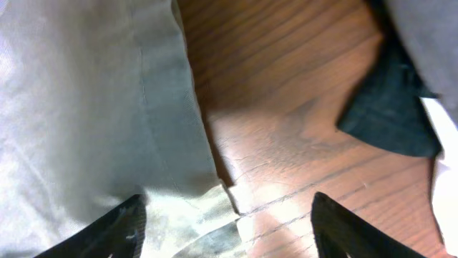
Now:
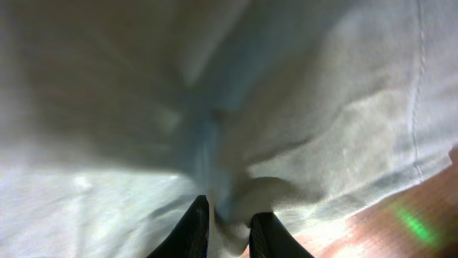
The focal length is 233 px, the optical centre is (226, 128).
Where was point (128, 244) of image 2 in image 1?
out of view
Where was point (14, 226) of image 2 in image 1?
out of view
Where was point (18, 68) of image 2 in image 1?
out of view
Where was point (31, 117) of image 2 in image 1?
out of view
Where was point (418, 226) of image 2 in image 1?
out of view
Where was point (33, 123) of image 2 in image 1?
out of view
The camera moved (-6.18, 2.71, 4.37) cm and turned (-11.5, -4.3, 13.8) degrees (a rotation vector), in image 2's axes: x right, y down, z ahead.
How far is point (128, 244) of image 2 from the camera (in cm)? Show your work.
In image 1: out of view, so can't triangulate
Estimated depth ≈ 12.5 cm
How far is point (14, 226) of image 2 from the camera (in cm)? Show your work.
In image 1: out of view, so can't triangulate
Estimated depth ≈ 10.9 cm
